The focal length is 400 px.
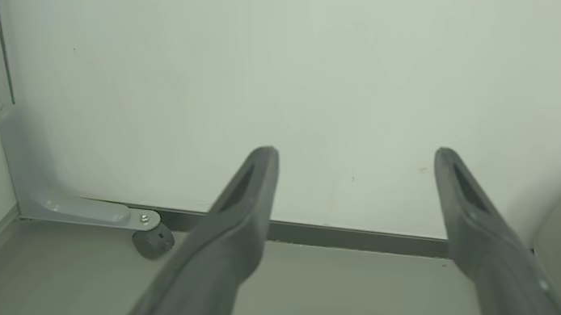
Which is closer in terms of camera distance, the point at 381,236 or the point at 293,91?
the point at 293,91

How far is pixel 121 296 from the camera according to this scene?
0.658 m

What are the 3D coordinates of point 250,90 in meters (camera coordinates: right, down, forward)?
(-0.043, -0.102, 0.616)

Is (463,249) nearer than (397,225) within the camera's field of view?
Yes

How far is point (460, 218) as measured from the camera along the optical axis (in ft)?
0.306

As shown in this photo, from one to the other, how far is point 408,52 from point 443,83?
7.7 cm

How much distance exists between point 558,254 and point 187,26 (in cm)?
69.4

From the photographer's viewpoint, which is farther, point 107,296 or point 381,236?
point 381,236

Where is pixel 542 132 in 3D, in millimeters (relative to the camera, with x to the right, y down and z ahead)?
(445, -42, 603)

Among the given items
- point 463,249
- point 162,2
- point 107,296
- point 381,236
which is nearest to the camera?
point 463,249

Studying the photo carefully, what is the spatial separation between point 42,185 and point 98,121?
13.7 centimetres

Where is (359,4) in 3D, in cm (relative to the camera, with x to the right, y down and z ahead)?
(10.9, -21.2, 53.0)

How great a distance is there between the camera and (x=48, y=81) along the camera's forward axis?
0.637m

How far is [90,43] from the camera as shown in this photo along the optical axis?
1.963ft

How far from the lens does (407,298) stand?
2.286ft

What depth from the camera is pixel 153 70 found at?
61.3 centimetres

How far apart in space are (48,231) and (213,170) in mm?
305

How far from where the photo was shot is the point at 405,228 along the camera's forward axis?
0.749m

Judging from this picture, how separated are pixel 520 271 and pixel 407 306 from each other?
26.75 inches

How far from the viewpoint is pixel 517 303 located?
0.070m

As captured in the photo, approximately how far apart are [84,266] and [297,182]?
36.9 centimetres

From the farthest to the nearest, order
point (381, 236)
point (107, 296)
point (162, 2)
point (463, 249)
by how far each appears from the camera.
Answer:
1. point (381, 236)
2. point (107, 296)
3. point (162, 2)
4. point (463, 249)

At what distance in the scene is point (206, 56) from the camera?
59.4 centimetres
